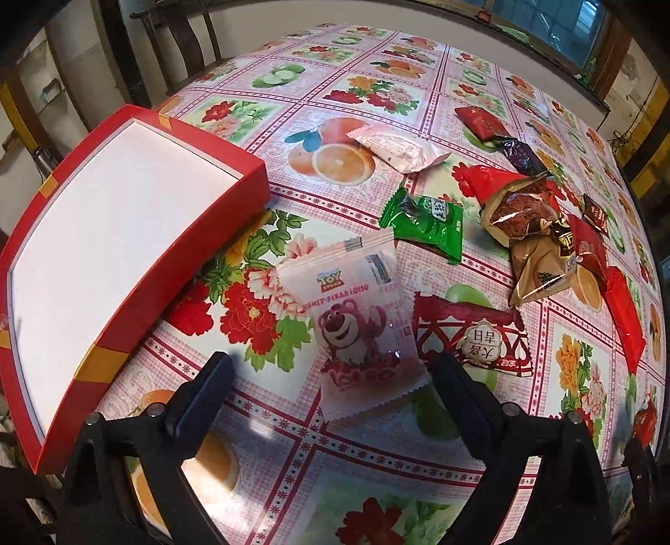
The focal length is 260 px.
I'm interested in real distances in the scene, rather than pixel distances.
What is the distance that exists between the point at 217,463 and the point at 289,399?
1.98 inches

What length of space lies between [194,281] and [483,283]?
0.171m

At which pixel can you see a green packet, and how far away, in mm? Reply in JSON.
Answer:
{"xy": [427, 222], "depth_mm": 135}

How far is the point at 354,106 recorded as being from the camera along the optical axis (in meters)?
0.210

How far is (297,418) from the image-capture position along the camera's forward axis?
10.5 cm

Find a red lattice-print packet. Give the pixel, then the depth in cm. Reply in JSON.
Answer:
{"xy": [478, 336], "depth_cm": 12.4}

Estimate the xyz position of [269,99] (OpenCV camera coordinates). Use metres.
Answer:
(-0.066, -0.187, 0.211)

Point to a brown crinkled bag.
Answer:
[532,235]

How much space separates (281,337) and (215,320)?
0.037 metres

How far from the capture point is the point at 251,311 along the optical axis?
12.6 cm

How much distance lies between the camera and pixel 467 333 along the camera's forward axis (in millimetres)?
125

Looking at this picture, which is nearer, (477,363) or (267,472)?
(267,472)

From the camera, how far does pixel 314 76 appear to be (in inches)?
9.43

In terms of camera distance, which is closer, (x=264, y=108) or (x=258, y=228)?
(x=258, y=228)

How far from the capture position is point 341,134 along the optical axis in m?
0.188

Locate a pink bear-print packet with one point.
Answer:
(356,323)

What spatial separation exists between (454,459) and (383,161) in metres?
0.198

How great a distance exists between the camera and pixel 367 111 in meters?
0.207

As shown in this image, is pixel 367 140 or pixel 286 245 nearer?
pixel 286 245

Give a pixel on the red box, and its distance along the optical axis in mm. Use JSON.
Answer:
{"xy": [176, 247], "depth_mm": 101}

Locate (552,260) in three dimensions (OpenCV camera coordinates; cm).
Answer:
(13.6, -1.3, 11.6)

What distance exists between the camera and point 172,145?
16.8 cm
